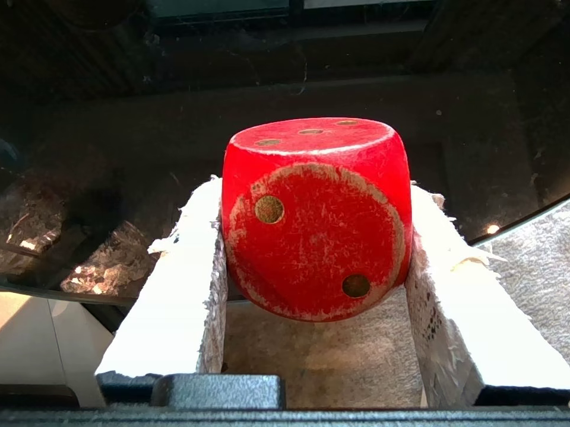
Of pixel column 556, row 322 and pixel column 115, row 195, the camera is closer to pixel column 115, row 195.
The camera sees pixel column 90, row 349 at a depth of 0.370m.
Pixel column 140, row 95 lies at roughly 0.226m from the camera.
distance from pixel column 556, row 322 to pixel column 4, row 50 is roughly 0.779m
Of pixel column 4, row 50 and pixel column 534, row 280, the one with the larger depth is pixel column 534, row 280.
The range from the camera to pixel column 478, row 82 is 0.229m.
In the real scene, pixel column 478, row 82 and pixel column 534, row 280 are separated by 0.536m, point to point.
